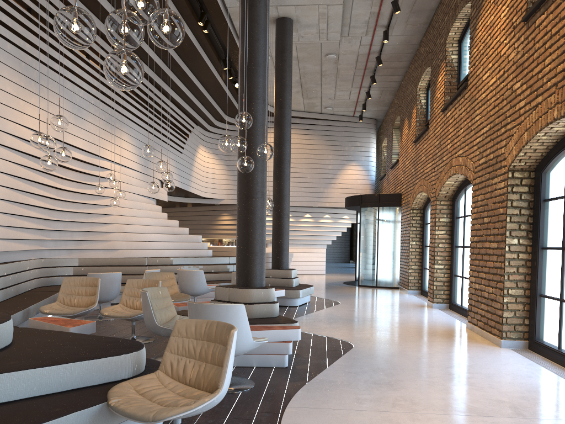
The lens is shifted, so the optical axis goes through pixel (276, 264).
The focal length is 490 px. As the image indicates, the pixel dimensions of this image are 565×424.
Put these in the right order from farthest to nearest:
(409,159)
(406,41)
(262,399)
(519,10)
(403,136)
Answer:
(403,136)
(409,159)
(406,41)
(519,10)
(262,399)

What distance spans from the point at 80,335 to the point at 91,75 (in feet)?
23.2

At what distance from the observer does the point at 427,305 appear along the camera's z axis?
34.0 ft

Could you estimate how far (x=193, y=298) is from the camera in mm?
9832

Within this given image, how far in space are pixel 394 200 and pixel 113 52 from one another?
1281 cm

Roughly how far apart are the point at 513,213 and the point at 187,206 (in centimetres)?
1544

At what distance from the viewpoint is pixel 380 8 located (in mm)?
9970

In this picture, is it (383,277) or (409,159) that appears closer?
(409,159)

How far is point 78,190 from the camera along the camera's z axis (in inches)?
360

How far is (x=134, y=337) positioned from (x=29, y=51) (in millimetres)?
4473

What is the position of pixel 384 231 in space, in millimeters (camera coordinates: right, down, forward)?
(3163, -968, 14246)

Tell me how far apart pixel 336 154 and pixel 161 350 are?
566 inches

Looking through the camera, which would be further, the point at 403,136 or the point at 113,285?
the point at 403,136

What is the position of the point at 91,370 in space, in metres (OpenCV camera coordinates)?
(-1.11, 0.63, 2.91)

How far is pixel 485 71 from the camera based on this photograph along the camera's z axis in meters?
6.93

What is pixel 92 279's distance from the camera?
6597 millimetres

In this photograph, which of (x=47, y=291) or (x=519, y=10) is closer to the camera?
(x=519, y=10)

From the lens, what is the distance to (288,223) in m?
10.5

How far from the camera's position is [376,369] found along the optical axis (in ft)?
16.1

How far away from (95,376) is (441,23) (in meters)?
9.66

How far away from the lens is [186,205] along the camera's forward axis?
63.3 feet

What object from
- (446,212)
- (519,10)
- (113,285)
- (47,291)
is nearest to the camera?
(519,10)

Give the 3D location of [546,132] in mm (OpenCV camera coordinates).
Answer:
(2856, -1402, 5152)
